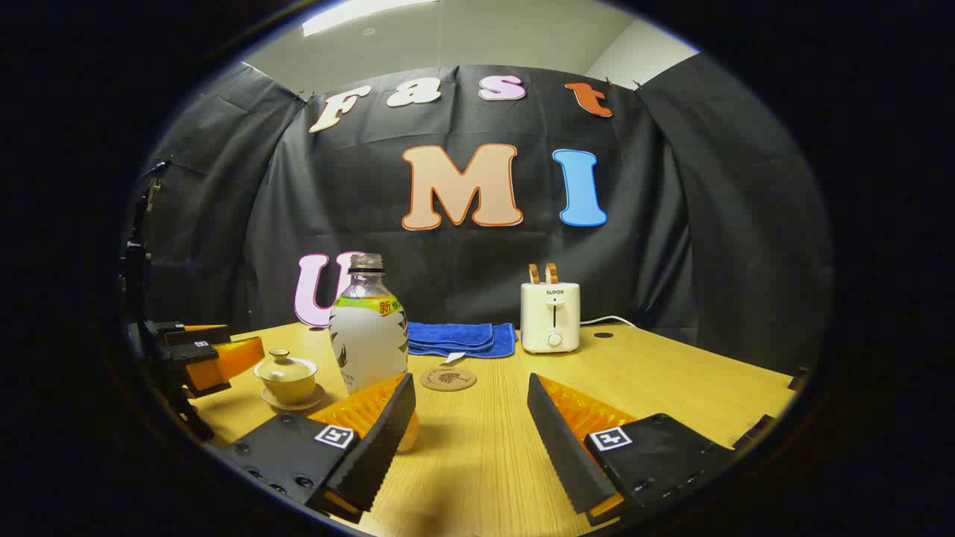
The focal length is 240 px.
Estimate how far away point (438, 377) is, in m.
0.374
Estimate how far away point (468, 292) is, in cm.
73.5
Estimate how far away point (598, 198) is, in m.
0.670
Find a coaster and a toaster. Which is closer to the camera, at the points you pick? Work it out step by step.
Coaster: pixel (448, 378), depth ≈ 37.0 cm
Toaster: pixel (551, 315), depth ≈ 46.5 cm
Compare the depths: 37.0 < 46.5
Closer to the camera: coaster
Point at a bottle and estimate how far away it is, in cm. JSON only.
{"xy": [368, 328], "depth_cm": 14.3}
